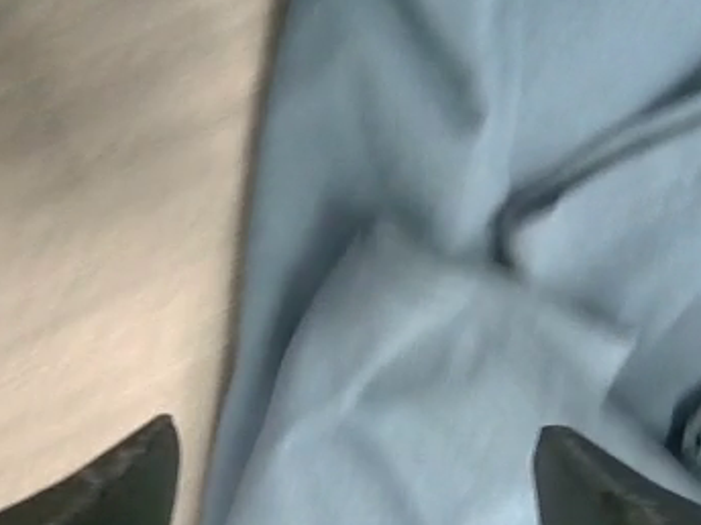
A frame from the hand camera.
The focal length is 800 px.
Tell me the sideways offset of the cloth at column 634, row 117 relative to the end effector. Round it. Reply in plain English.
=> The left/right displacement of the cloth at column 634, row 117 relative to the tool tip is 8cm to the right.
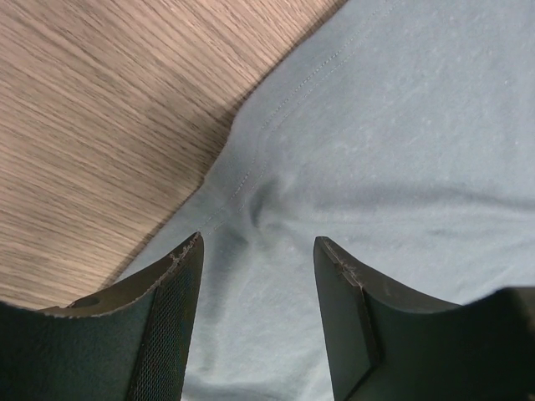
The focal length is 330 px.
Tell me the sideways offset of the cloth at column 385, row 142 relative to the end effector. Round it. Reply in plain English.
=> The left/right displacement of the cloth at column 385, row 142 relative to the tool tip is 8cm to the right.
